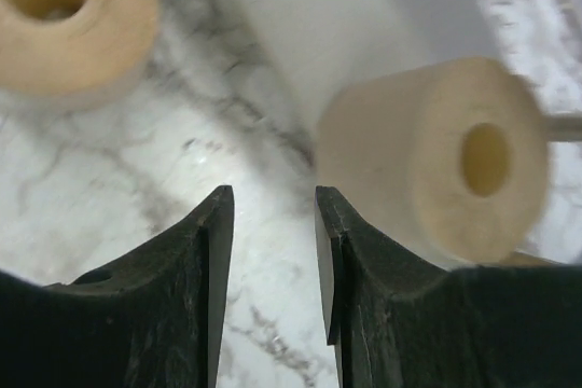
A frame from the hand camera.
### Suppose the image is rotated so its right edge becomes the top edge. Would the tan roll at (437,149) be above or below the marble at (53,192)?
above

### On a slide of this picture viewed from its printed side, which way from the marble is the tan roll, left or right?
right

